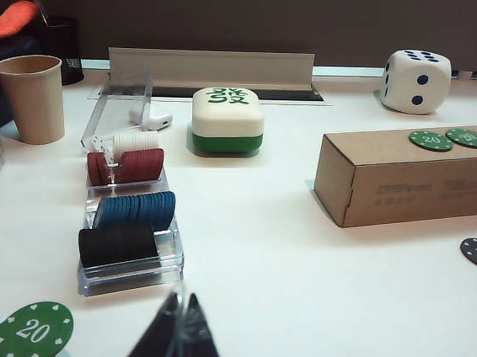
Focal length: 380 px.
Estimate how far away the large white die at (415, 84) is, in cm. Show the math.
True span ≈ 10.0 cm
Endpoints: (411, 113), (420, 51)
Span in the image = √((420 − 411)² + (113 − 51)²) = 63 px
Depth = focal length × true span ÷ span in the image = 380 × 10.0 ÷ 63 = 60.3 cm
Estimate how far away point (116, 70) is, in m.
0.697
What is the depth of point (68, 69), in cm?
67.2
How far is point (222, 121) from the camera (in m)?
0.438
